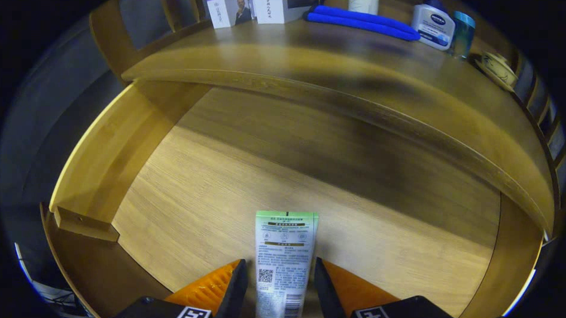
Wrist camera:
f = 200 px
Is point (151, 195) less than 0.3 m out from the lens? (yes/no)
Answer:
Yes.
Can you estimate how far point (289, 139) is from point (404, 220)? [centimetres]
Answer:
15.2 cm.
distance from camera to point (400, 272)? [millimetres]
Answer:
129 mm.
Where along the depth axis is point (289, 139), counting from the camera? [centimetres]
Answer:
20.8 cm.
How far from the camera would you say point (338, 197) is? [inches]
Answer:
6.8 in.
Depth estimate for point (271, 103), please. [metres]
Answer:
0.239 m.
